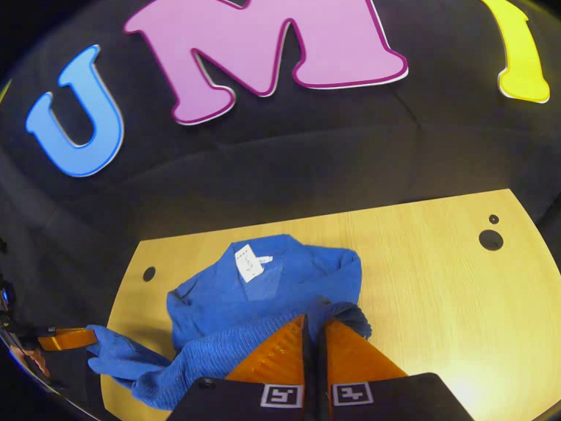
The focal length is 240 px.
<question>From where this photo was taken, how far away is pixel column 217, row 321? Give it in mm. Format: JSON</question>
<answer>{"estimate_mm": 390}</answer>
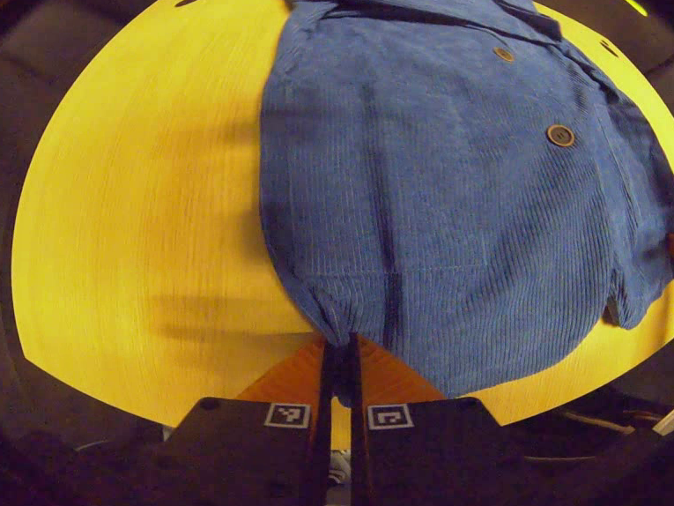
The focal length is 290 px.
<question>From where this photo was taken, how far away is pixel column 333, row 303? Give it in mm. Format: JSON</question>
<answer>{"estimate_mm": 146}</answer>
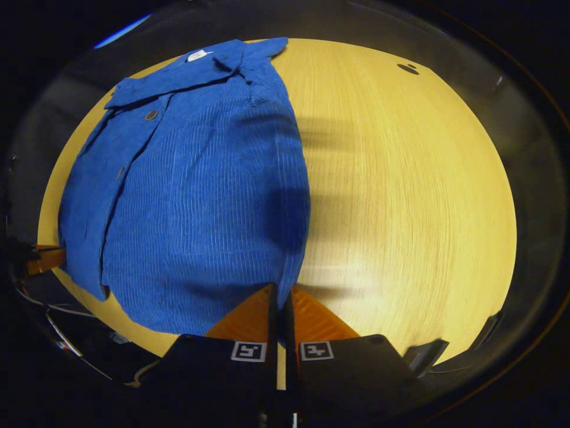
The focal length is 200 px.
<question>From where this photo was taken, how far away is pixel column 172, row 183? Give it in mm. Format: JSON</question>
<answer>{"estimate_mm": 150}</answer>
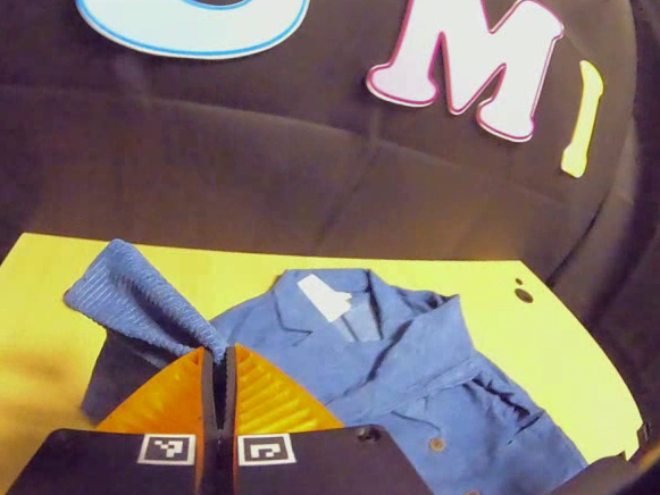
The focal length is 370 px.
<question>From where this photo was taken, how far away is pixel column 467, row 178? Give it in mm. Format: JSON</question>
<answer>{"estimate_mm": 614}</answer>
